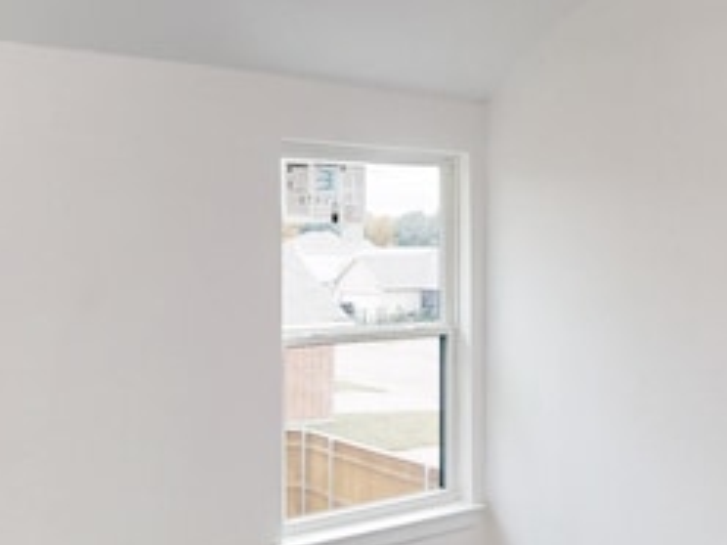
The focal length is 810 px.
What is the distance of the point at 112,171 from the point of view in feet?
8.64

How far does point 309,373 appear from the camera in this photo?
3.20 meters

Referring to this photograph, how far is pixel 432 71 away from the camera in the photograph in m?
3.23

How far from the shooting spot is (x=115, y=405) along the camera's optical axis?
2.66 meters

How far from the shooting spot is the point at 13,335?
8.08 feet

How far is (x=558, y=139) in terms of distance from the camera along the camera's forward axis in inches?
128

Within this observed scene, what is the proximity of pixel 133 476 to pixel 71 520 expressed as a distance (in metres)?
0.24

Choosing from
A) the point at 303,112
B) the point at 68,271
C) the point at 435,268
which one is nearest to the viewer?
the point at 68,271

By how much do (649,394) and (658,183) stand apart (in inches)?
28.9

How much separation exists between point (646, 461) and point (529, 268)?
871mm

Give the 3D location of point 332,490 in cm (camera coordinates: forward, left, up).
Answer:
(331, 14, -88)

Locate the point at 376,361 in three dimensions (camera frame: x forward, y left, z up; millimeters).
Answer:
(3441, -43, -372)

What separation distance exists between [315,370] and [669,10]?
183cm

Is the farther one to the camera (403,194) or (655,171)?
(403,194)

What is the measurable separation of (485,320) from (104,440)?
1722 millimetres

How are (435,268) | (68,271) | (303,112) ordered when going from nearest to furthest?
1. (68,271)
2. (303,112)
3. (435,268)

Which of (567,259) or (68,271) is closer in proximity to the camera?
(68,271)

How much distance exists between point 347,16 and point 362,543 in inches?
78.9

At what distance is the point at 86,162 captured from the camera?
259cm

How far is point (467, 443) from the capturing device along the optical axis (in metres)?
3.59

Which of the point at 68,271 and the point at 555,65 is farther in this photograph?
the point at 555,65

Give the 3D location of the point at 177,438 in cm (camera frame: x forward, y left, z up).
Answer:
(280, 66, -57)

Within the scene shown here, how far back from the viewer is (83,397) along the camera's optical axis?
2598 millimetres
